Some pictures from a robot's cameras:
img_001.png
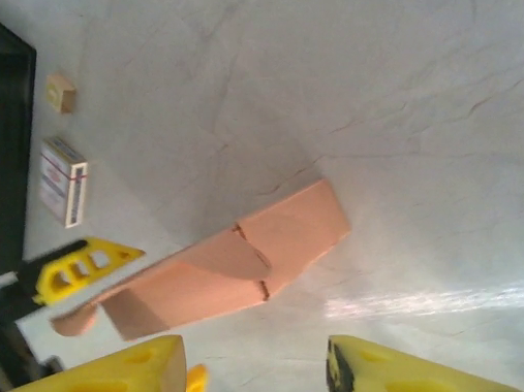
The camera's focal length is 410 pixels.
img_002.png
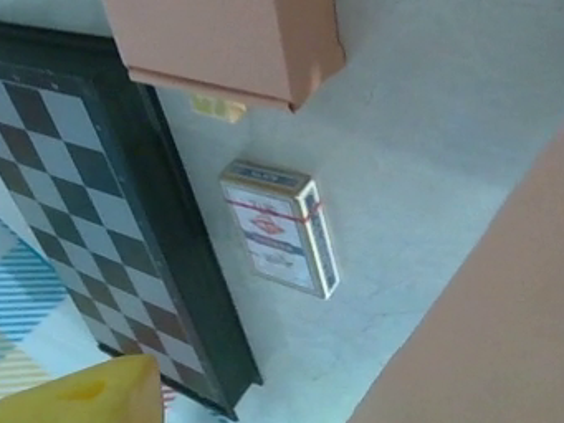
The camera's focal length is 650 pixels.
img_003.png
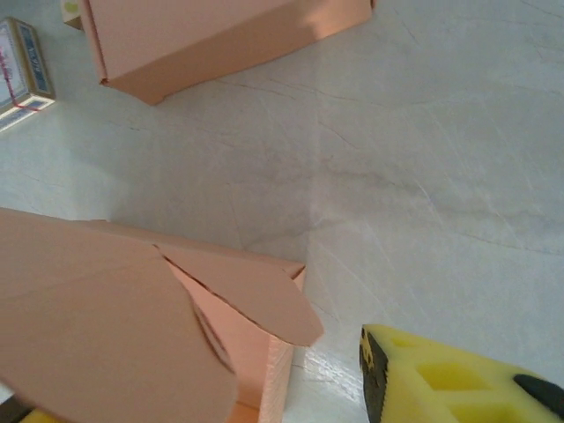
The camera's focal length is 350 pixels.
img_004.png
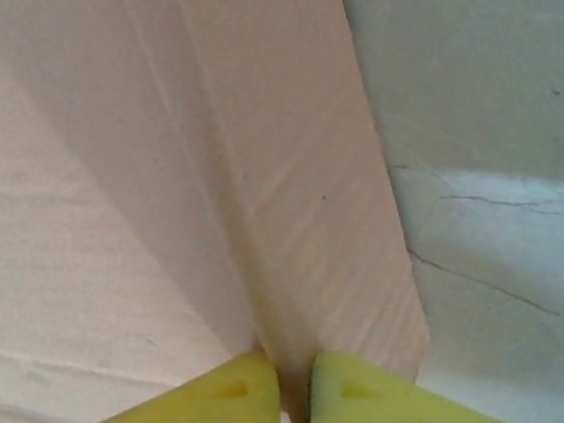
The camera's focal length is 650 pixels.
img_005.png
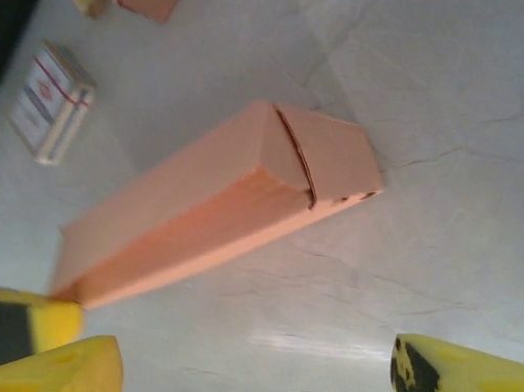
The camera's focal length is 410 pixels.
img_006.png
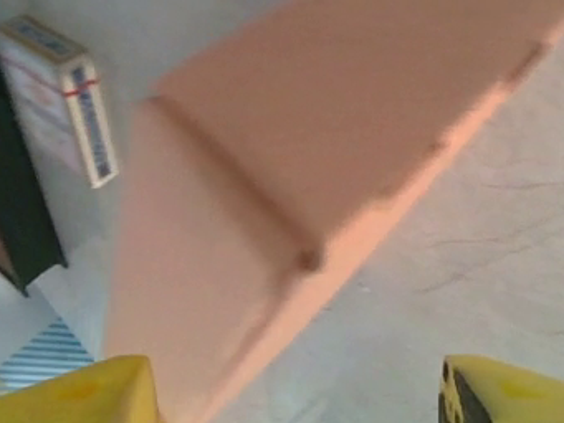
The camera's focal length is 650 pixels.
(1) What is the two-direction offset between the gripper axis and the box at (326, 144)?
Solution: 5 mm to the right, 24 mm up
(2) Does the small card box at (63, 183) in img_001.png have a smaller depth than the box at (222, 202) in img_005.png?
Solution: No
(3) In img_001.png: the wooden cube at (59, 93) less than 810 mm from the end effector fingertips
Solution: Yes
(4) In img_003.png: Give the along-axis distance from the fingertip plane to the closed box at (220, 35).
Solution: Approximately 126 mm
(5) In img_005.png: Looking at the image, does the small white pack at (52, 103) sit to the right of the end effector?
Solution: No
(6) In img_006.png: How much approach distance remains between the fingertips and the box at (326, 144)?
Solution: Approximately 31 mm
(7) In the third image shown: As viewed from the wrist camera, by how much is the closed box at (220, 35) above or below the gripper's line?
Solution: 76 mm up
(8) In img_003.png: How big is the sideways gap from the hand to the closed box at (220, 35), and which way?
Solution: 31 mm to the left
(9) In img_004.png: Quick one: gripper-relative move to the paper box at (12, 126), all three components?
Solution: 41 mm to the left, 34 mm up, 17 mm forward
